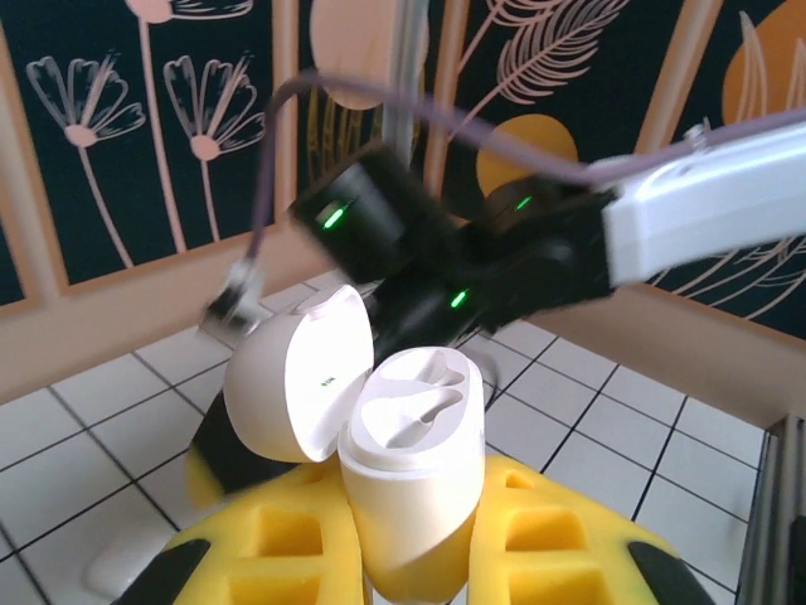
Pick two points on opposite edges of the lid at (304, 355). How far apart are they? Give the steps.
Real size ≈ 3.1 cm
Opposite edges: (259, 454), (336, 289)
Size in the image = √((336 - 259)² + (454 - 289)²) = 182 px
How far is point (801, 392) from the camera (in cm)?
68.5
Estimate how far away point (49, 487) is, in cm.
47.1
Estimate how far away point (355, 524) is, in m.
0.073
